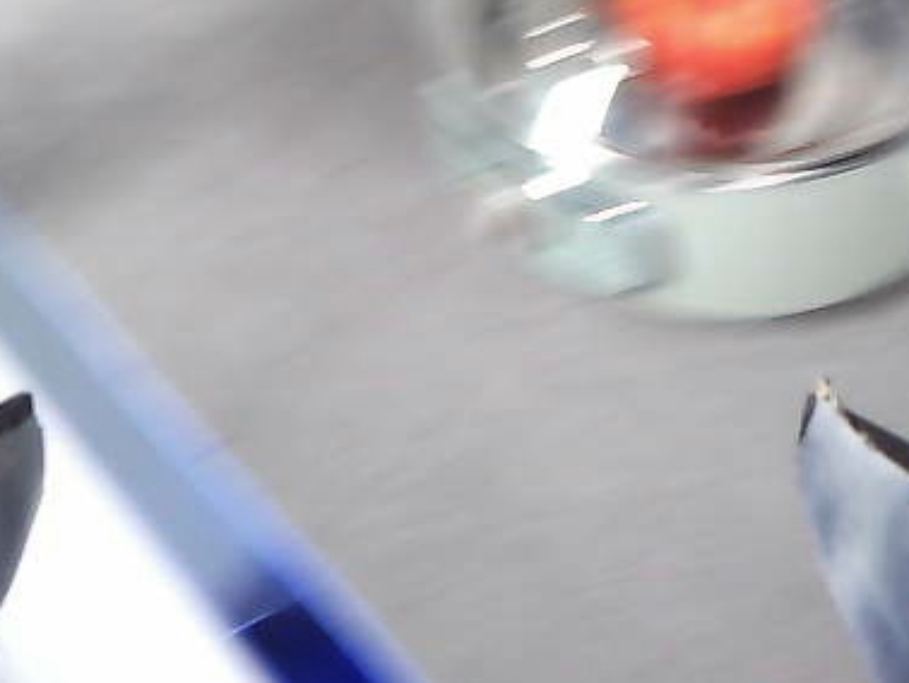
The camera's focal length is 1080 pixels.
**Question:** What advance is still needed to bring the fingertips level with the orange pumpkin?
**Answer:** 320 millimeters forward.

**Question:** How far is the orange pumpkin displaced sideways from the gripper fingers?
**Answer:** Should be 121 millimeters right.

